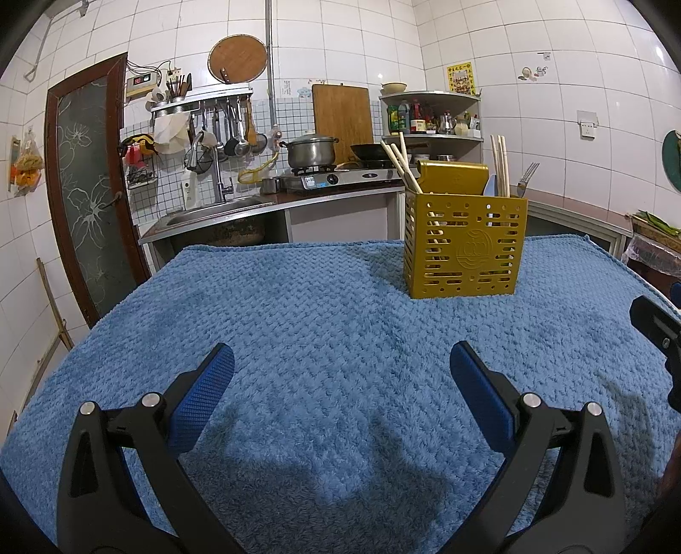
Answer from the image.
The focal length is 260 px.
Give the depth of the fuzzy blue blanket at 324,341 relative to the camera. Report lengths in centimetres.
=> Approximately 25.6cm.
Let me know whether the steel pot at 311,151 is farther from the camera than 200cm. (yes/no)
=> No
Estimate the distance from the camera to the spot at pixel 484,122. Report lengths in centimetres.
=> Looks like 146.4cm.
What distance separates the wooden board at 343,115 from the camera (centimetres)?
=> 154.1cm, roughly.
dist the yellow utensil holder at 464,245 to the wooden board at 343,115 (centimetres)?
=> Around 161.9cm.
